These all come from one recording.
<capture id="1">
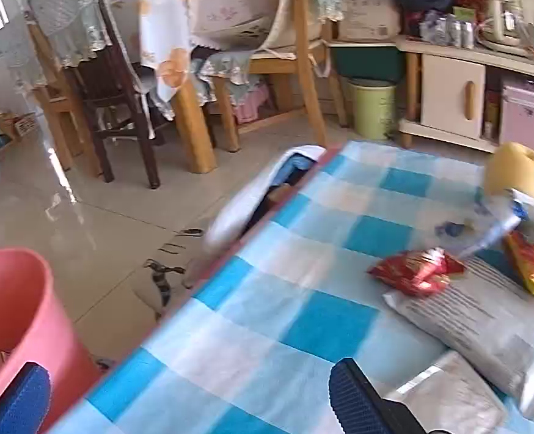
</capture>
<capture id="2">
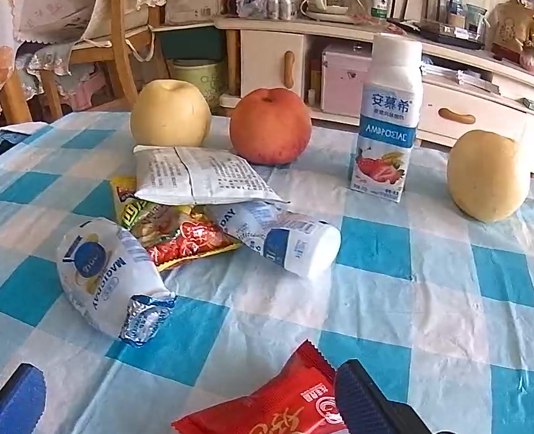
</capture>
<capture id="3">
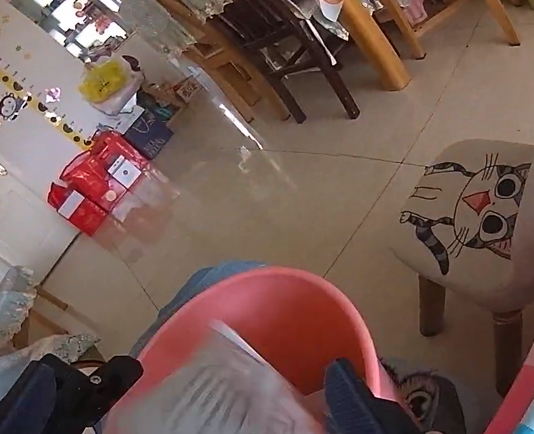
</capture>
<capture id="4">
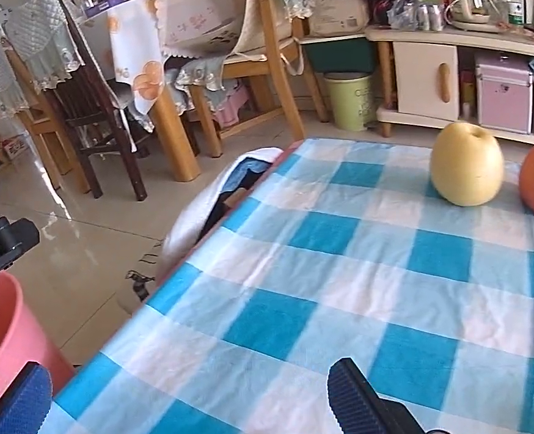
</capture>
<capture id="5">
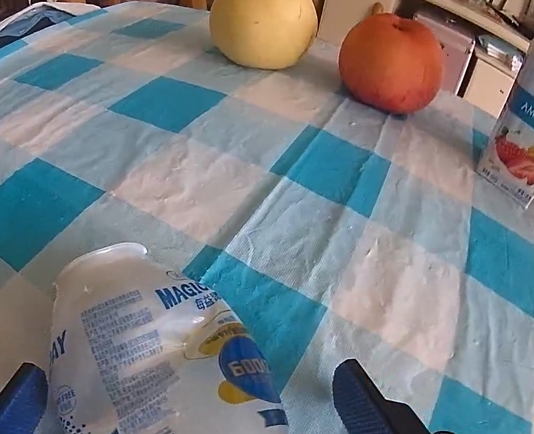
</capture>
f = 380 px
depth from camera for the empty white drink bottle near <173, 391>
The empty white drink bottle near <173, 391> sits about 0.08 metres away.
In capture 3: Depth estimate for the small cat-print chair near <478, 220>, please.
It's about 0.44 metres away.
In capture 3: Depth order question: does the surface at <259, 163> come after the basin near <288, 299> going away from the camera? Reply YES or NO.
YES
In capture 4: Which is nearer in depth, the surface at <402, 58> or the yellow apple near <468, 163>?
The yellow apple near <468, 163> is in front.
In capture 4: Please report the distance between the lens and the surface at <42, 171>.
About 2.30 metres from the camera.
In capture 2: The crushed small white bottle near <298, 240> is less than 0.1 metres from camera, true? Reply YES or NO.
NO
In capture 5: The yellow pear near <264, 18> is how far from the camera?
I'd say 0.23 metres.
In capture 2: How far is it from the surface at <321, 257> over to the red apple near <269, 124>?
Around 0.15 metres, point to point.
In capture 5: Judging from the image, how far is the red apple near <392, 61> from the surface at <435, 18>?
~1.11 metres
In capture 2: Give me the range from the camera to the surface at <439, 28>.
The camera is 1.14 metres from the surface at <439, 28>.
